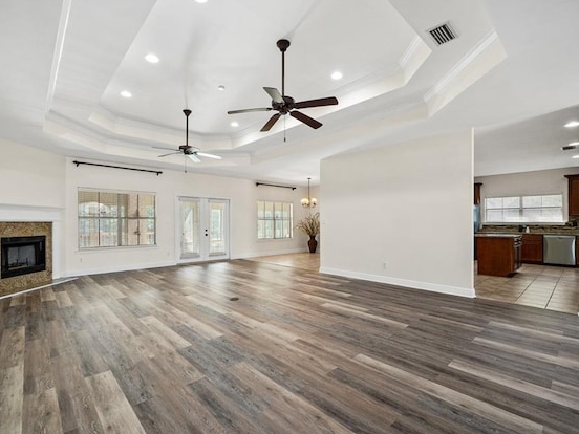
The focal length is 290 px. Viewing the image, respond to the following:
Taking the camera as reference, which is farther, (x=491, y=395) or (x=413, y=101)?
(x=413, y=101)

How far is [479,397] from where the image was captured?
6.94 ft

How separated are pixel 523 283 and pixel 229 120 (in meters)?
6.56

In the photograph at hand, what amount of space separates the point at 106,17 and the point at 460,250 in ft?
18.3

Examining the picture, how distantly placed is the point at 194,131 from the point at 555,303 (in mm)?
7025

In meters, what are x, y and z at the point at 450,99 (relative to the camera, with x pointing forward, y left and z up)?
(3.70, -1.98, 1.46)

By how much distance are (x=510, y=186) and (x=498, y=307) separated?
6.66 m

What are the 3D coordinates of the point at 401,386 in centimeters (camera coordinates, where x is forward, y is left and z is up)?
(223, -84, -129)

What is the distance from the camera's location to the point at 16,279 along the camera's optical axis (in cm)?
517

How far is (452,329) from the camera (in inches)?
134

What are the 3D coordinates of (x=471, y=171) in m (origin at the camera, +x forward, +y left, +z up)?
(4.84, -2.93, 0.74)

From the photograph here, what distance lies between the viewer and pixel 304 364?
8.32 feet

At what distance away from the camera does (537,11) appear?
216 cm

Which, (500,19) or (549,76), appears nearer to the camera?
(500,19)

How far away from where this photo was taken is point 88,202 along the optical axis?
6.57 meters

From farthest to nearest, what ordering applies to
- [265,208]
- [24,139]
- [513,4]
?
1. [265,208]
2. [24,139]
3. [513,4]

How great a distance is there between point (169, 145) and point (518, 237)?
8.24m

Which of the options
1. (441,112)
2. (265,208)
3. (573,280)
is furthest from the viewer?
(265,208)

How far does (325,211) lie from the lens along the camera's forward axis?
6.93 metres

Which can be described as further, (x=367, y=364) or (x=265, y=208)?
(x=265, y=208)

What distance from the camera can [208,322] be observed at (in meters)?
3.51

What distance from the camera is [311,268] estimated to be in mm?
7500

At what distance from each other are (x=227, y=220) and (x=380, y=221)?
509 centimetres
